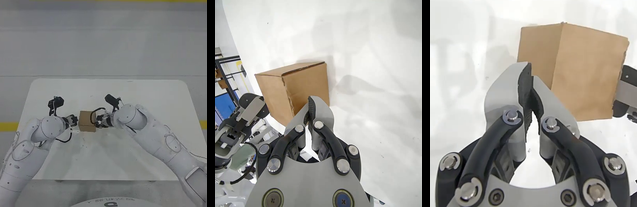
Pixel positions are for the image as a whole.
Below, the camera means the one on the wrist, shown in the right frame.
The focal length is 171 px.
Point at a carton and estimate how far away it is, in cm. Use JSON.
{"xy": [583, 71], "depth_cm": 14.6}
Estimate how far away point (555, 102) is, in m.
0.11
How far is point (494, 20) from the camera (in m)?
0.18
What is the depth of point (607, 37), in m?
0.15
